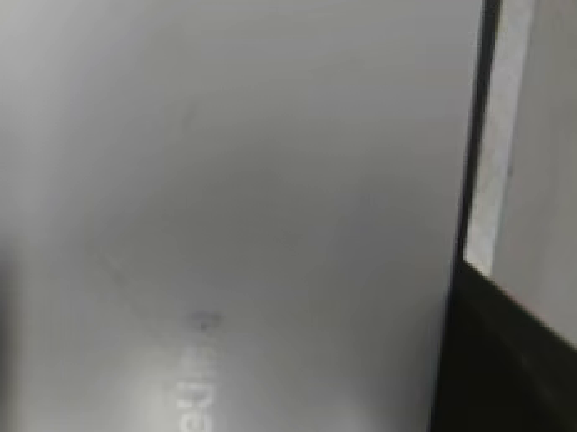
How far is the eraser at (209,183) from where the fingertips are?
32 mm.
